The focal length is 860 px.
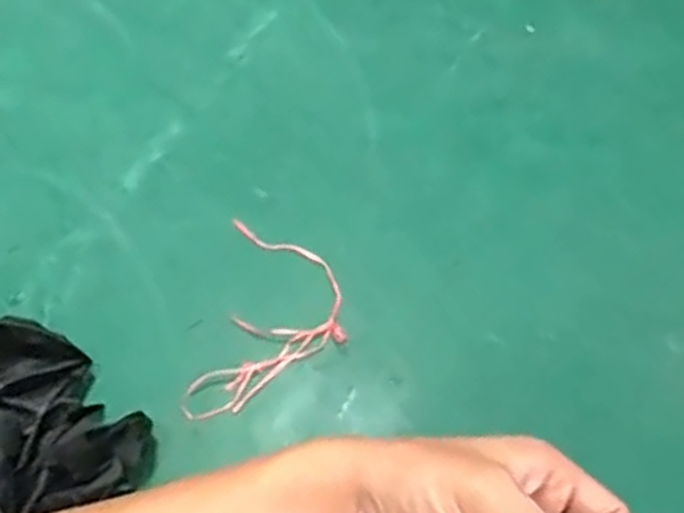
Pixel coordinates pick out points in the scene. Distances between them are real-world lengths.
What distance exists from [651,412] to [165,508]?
77.4 cm

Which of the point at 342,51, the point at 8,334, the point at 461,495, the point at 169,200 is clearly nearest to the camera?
the point at 461,495

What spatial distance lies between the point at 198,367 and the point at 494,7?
29.53 inches

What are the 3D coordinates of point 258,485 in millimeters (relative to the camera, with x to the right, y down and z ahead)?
(-37, 100, 377)

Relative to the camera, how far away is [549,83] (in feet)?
4.209

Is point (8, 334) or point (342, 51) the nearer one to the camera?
point (8, 334)

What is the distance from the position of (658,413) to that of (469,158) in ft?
1.386

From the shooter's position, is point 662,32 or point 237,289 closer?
point 237,289

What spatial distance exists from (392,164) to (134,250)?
36.7 cm

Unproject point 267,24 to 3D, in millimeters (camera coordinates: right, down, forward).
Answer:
(-117, -364, 1356)

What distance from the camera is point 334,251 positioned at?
44.53 inches

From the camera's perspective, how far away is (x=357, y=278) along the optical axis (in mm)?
1107

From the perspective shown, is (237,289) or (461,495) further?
(237,289)

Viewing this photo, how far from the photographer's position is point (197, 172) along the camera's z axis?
119.9cm

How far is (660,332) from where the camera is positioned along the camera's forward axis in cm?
105.4

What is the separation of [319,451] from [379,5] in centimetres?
110.0

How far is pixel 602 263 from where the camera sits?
1.108 meters

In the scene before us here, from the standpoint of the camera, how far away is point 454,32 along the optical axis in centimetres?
134.7

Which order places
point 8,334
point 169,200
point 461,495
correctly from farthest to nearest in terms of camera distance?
point 169,200 → point 8,334 → point 461,495

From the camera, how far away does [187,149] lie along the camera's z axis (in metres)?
1.223

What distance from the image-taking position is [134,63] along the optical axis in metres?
1.312

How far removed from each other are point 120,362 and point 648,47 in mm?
902

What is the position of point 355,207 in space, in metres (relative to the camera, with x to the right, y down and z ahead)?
(0.018, -0.065, 1.161)
